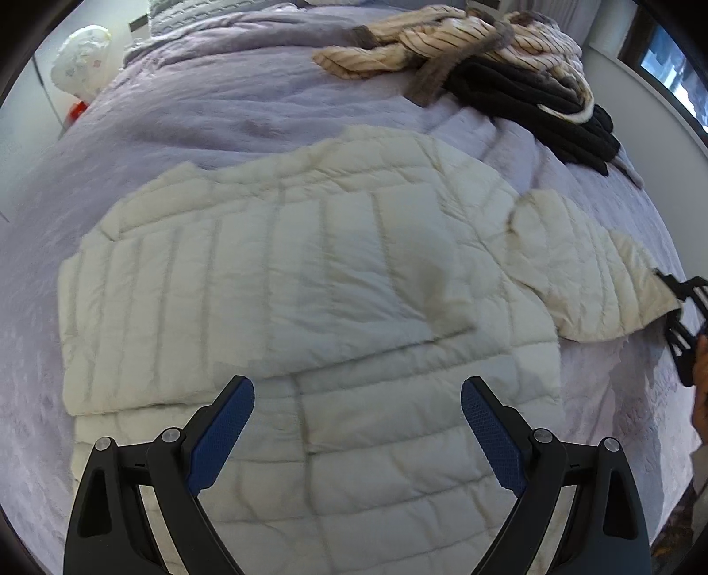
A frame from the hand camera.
Prompt: How far away does point 439,215 sit from the point where this was shot, in mm? A rough figure will do.
Response: 199 millimeters.

Prompt: Farther one, point 194,387 or point 394,219?
Response: Point 394,219.

Prompt: What's the distance to point 492,418 from the camera position, in mm? A rough figure will do.
Response: 77 millimeters.

Prompt: Compute the depth of point 569,416 in camera coordinates. Use mm. A rough figure will do.
Response: 158 millimeters.

Prompt: Point 401,175 is how far from the camera, in mm? A rough figure will do.
Response: 216 millimeters.

